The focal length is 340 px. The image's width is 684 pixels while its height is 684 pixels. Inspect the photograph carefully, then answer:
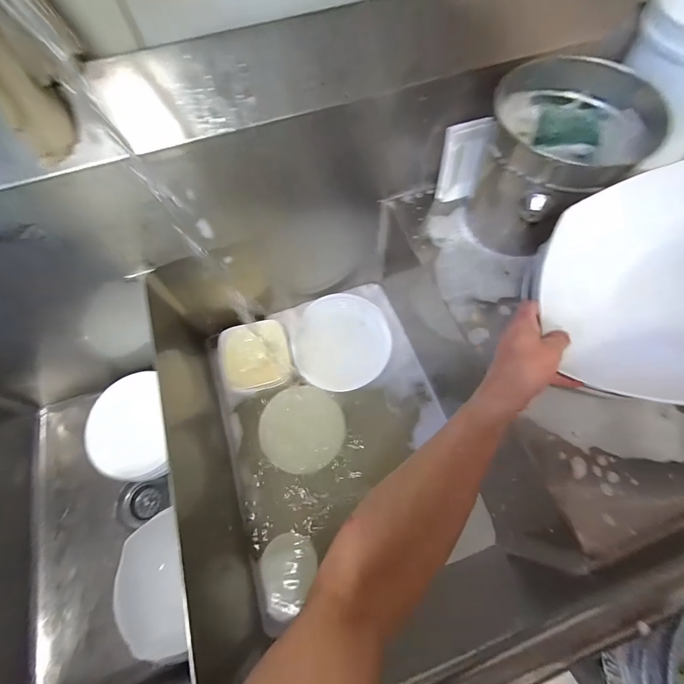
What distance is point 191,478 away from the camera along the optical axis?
61.1 cm

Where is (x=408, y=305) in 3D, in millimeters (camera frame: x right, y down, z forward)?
(170, -92, 861)

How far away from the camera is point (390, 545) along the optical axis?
26.4cm

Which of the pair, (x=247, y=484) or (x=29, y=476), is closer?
(x=247, y=484)

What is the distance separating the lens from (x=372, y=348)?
77.3cm

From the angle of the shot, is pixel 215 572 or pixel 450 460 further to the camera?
pixel 215 572

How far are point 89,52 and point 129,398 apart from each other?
643 millimetres

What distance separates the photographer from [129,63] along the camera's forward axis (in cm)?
37.9

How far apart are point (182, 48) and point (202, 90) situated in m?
0.042

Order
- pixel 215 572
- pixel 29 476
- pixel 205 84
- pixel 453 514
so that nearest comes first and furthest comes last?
1. pixel 453 514
2. pixel 205 84
3. pixel 215 572
4. pixel 29 476

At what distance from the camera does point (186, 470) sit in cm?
60.8

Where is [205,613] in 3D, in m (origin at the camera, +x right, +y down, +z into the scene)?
(-0.227, 0.452, 0.562)

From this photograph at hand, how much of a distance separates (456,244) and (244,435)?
561mm

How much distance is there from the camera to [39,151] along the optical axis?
1.313 feet

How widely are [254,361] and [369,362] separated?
26.0cm

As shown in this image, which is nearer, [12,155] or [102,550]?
[12,155]

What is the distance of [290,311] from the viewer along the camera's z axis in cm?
82.2

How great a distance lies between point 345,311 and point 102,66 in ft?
1.833

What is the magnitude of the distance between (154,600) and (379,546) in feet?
2.082

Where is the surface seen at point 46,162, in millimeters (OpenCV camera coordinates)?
(-366, -222, 417)

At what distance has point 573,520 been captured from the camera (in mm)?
411

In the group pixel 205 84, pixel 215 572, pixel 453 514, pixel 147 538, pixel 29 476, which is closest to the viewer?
pixel 453 514

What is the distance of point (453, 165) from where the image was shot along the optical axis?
0.560 metres
